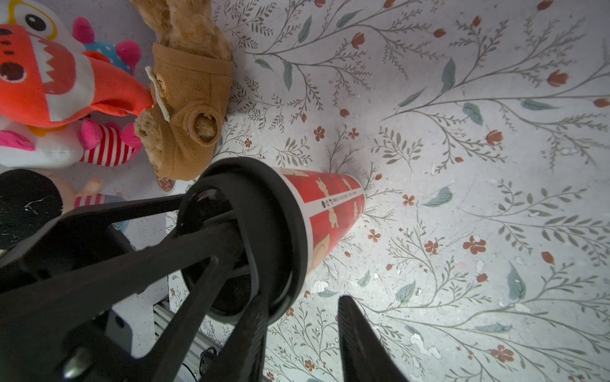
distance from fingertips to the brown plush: 323mm
